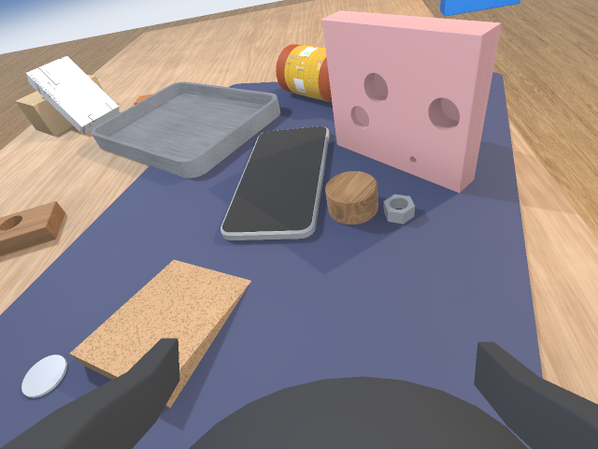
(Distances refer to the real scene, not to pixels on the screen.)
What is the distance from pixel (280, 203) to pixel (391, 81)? 120 mm.
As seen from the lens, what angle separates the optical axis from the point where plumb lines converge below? 48 degrees.
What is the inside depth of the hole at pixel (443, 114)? 15 mm.
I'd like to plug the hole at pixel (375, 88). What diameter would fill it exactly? 23 mm.
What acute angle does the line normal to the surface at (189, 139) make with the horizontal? 90 degrees.
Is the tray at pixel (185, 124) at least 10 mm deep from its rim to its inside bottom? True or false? True.
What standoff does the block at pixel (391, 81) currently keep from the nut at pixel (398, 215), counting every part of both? 33 mm.
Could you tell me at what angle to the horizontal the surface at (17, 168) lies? 0 degrees.
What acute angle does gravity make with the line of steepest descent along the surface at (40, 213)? 90 degrees.
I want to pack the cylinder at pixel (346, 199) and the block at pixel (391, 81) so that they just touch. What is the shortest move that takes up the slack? 41 mm.
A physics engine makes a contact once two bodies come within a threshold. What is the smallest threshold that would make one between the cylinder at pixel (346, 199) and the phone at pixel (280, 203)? 8 mm.
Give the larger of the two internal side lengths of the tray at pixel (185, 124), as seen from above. 180 mm.
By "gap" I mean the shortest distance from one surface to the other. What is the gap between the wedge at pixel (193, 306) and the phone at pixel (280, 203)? 28 mm.
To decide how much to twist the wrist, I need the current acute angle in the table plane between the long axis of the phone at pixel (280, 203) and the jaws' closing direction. 83 degrees.
